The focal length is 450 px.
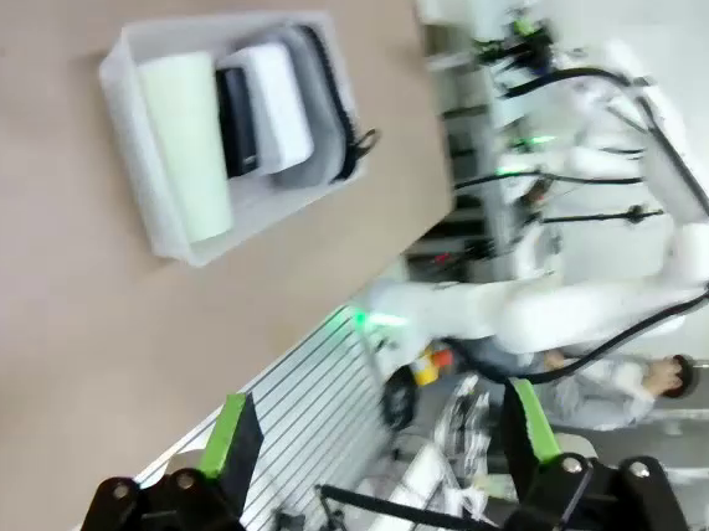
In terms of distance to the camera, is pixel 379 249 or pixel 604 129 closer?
pixel 379 249

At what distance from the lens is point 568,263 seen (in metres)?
3.068

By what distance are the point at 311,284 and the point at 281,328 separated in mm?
76

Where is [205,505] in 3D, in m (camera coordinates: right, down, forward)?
(-0.034, 0.055, 0.088)

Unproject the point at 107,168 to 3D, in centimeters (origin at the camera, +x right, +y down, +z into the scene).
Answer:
(-22.4, -8.9, 36.1)

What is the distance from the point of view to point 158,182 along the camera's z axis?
34.1 centimetres

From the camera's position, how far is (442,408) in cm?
110.0

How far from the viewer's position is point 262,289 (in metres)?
0.530

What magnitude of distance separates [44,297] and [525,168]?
185.8cm

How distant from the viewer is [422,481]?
99.4cm

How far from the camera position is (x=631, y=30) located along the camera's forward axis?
2.199 m

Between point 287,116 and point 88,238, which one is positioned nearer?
point 88,238

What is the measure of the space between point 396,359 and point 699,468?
2.860 m

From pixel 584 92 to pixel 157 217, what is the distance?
775 mm

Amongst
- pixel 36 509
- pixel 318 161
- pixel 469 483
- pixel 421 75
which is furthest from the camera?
pixel 469 483

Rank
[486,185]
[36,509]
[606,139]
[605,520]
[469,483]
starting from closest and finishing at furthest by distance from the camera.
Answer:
[605,520] → [36,509] → [469,483] → [486,185] → [606,139]

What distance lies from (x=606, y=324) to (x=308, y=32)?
0.653 meters

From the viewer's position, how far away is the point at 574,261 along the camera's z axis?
119.61 inches

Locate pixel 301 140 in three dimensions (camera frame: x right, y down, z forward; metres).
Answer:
(-0.057, -0.133, 0.465)

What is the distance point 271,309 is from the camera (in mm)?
542

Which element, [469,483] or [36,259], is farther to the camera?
[469,483]

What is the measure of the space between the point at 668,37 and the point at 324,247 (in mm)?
2861

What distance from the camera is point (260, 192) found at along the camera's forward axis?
0.512m
